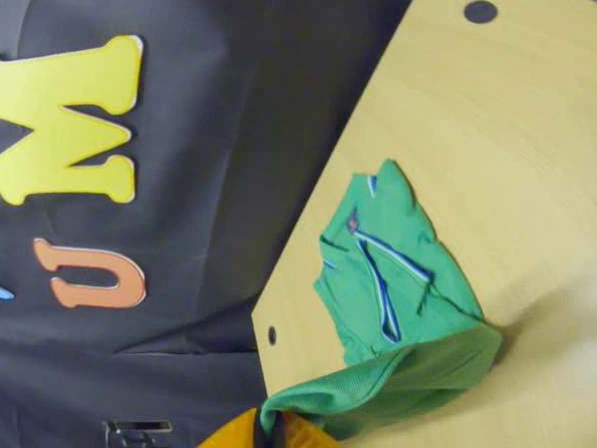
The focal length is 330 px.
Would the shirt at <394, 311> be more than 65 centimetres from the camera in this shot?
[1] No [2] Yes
[1] No
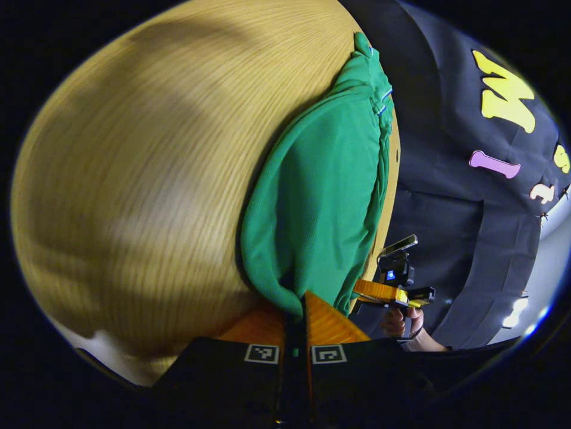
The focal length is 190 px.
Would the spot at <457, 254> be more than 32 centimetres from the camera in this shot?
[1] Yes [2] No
[1] Yes
